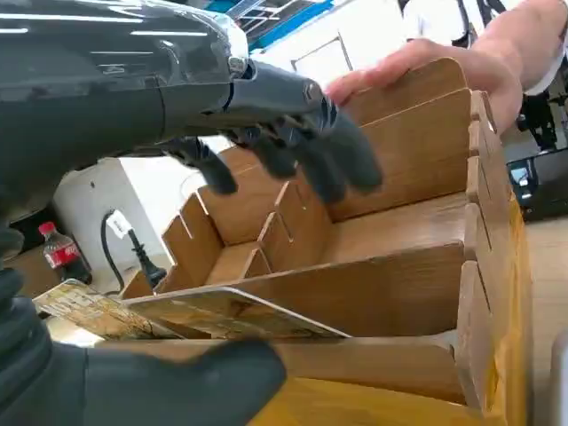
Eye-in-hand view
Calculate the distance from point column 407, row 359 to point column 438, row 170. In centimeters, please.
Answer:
about 13.9 cm
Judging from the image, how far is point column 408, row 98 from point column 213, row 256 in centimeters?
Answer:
about 17.5 cm
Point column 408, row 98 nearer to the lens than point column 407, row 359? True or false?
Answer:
false
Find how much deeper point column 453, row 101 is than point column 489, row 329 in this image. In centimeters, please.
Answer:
about 8.1 cm
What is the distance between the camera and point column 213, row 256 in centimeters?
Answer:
about 29.4 cm
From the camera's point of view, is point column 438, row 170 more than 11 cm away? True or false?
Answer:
true
